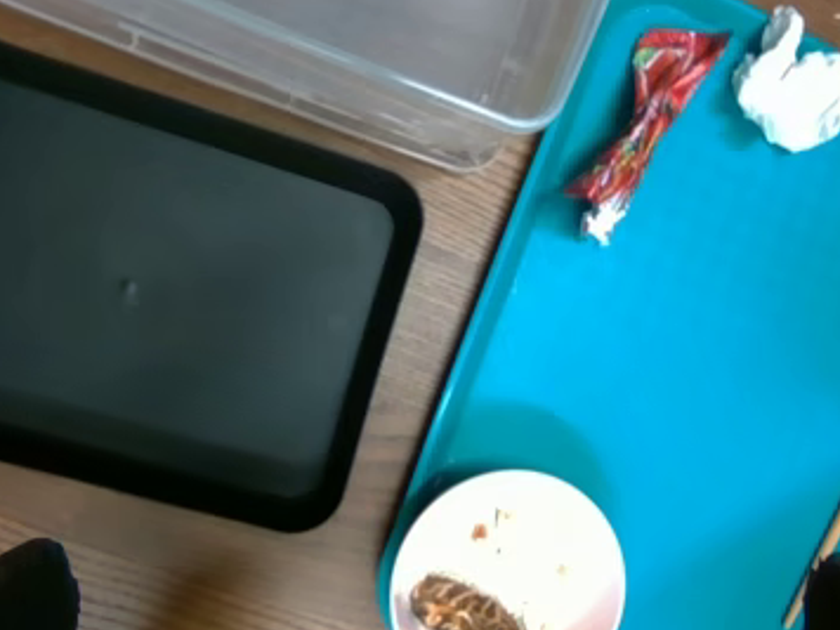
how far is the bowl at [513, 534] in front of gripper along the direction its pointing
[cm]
24.7 centimeters.
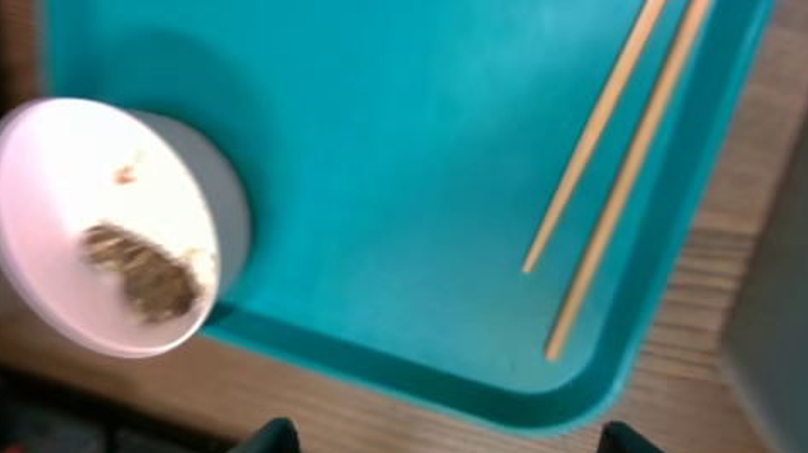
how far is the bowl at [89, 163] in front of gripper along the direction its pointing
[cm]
18.8 centimeters.
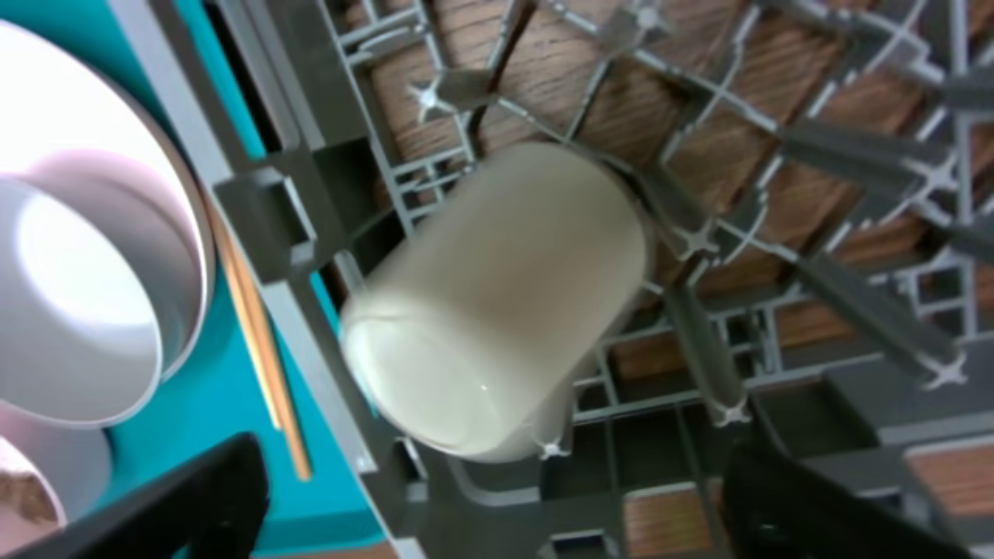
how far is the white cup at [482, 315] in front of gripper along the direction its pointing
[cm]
3.0 centimeters.
